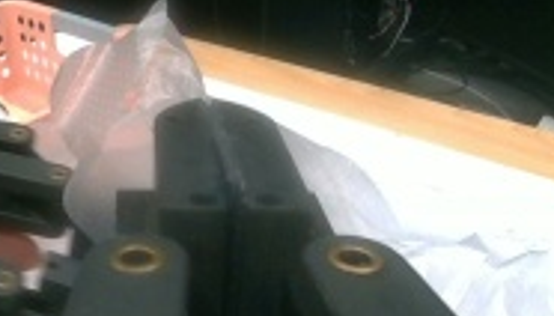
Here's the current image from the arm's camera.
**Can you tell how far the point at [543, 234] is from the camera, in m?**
0.394 m

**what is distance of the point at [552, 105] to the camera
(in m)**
1.850 m

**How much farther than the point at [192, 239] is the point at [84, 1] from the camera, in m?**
1.477 m

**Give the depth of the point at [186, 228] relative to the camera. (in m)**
0.082 m

